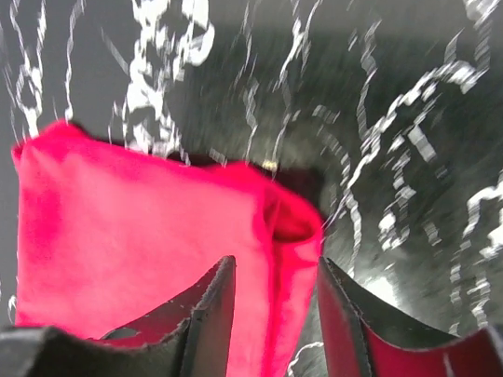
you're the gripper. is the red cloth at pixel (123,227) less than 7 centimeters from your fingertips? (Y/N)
N.
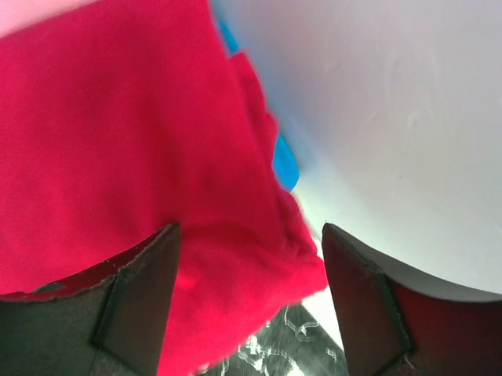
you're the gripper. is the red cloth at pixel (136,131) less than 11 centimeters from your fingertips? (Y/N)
Y.
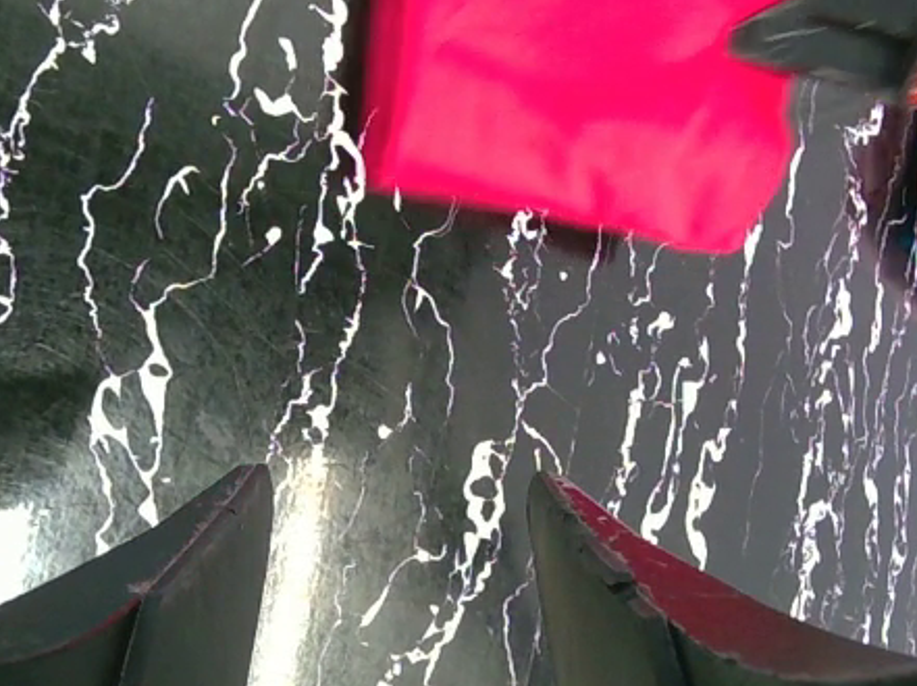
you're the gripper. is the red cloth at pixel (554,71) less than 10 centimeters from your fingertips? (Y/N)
N.
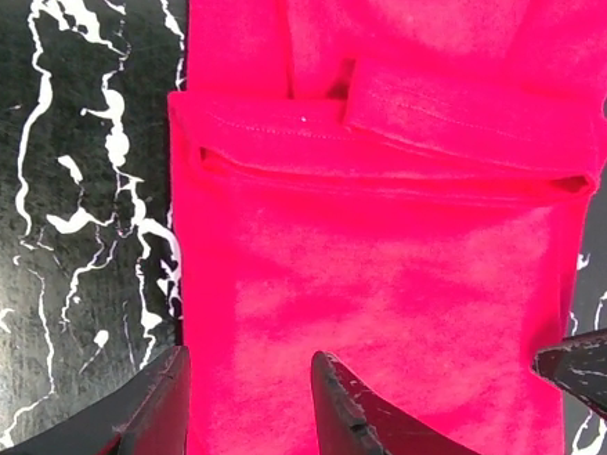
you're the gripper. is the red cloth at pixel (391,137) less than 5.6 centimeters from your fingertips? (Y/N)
N.
